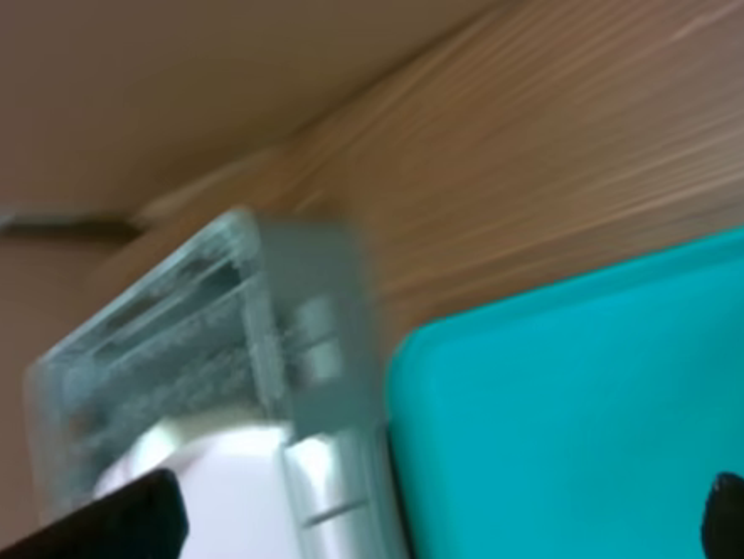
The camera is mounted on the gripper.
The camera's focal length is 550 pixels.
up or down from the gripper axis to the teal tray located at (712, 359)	down
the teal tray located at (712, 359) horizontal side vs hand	right
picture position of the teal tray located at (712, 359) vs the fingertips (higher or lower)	higher
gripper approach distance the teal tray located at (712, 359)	18 cm
